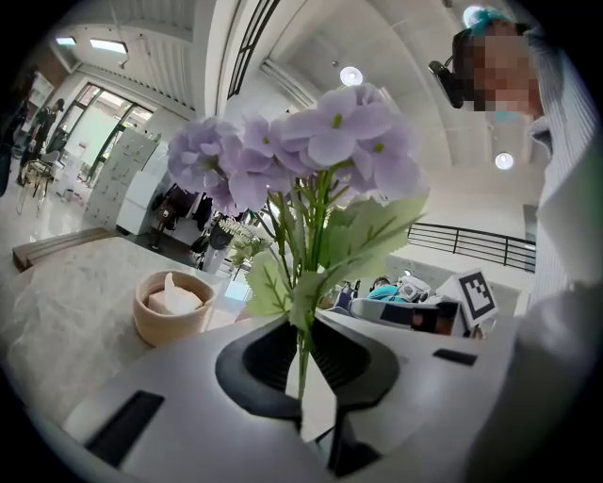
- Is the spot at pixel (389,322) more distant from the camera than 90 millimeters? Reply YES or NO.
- YES.
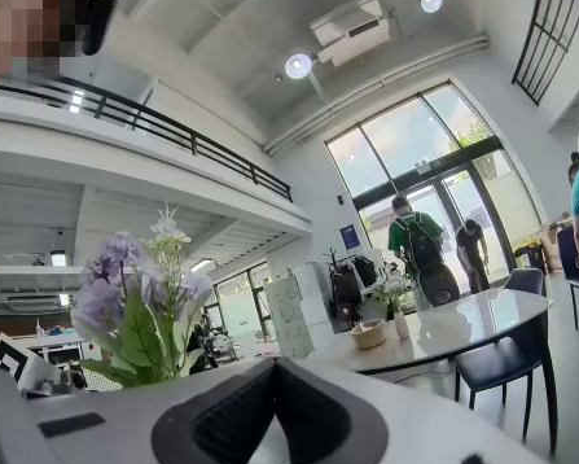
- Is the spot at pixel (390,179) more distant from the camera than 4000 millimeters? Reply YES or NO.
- NO.
